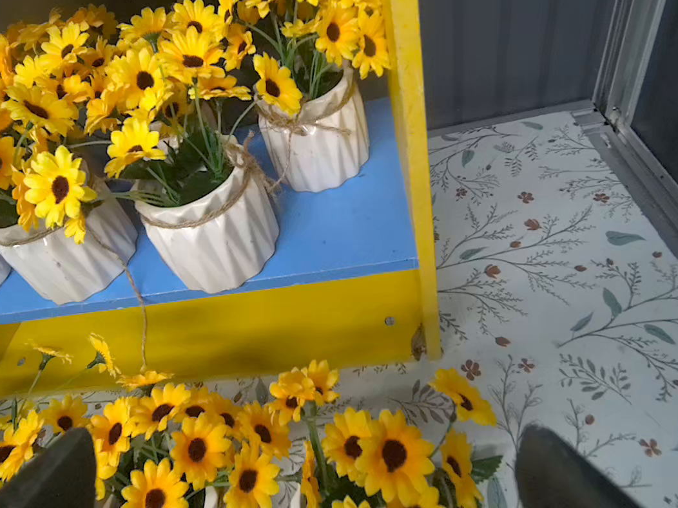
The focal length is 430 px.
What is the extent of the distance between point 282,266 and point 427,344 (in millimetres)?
153

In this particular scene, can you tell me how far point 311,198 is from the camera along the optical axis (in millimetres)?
378

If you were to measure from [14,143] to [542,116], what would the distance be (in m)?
0.594

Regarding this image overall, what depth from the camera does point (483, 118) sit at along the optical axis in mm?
633

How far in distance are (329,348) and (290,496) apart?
0.123m

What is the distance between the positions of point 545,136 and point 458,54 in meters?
0.151

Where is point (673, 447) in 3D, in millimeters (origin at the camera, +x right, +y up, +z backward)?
(246, -131, -352)

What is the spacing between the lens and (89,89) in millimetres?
284

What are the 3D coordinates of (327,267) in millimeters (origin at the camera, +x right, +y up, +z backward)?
(-10, -8, -330)

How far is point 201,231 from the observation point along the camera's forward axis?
11.23 inches

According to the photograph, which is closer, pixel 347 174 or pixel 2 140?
pixel 2 140

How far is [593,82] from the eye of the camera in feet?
1.961

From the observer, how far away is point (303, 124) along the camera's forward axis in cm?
32.7

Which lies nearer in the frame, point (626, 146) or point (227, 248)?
point (227, 248)

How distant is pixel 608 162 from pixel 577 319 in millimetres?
218

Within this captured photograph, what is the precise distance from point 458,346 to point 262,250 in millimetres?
214

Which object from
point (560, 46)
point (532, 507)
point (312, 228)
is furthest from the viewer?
point (560, 46)

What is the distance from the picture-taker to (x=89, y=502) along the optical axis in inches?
3.66

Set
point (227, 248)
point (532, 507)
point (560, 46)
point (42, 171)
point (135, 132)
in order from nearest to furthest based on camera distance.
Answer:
point (532, 507)
point (42, 171)
point (135, 132)
point (227, 248)
point (560, 46)

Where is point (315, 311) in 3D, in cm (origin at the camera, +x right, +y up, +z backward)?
(-2.7, -5.5, -46.8)

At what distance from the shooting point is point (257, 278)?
0.334m

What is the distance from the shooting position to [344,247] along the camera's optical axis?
0.338 meters

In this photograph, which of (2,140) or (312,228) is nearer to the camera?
(2,140)
